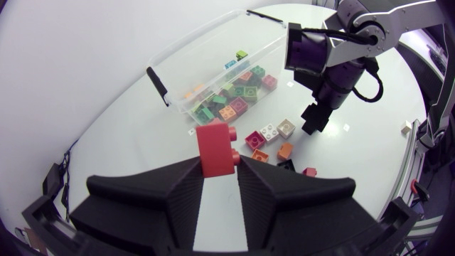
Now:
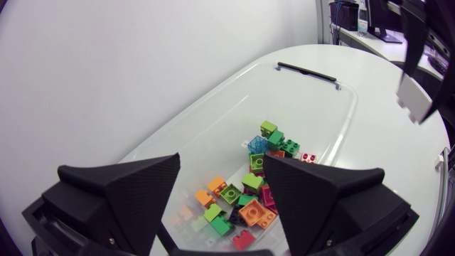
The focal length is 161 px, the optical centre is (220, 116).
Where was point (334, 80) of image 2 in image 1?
[280, 21]
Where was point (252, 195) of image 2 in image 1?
[224, 97]
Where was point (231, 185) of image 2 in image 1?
[210, 91]
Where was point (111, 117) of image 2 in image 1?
[126, 51]
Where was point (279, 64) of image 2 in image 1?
[247, 11]
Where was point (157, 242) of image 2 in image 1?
[154, 136]
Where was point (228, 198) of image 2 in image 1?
[207, 99]
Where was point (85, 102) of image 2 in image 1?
[107, 40]
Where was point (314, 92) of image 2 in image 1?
[268, 29]
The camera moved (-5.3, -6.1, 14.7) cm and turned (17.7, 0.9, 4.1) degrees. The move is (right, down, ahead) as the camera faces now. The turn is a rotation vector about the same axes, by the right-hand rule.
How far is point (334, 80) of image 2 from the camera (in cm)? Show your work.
Match in image 1: (280, 21)
Lens distortion: too large to triangulate
Depth by eye ≈ 18.5 cm
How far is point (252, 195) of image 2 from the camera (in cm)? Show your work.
Match in image 1: (224, 97)
Lens distortion: too large to triangulate
Depth by eye ≈ 25.1 cm
